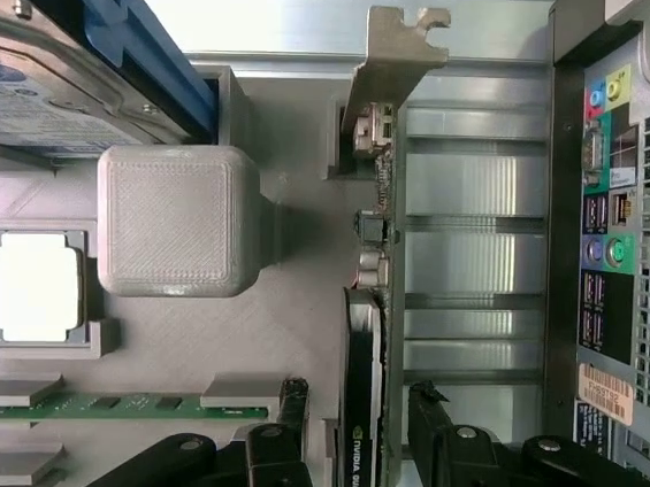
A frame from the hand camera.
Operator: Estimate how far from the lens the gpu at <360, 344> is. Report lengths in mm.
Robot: I'd say 150mm.
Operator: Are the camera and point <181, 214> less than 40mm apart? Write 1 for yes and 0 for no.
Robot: 0
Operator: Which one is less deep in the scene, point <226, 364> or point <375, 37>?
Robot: Point <375, 37>, it seems.
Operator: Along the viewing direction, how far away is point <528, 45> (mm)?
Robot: I'd say 229mm.
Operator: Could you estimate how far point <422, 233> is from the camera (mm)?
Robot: About 232mm from the camera.
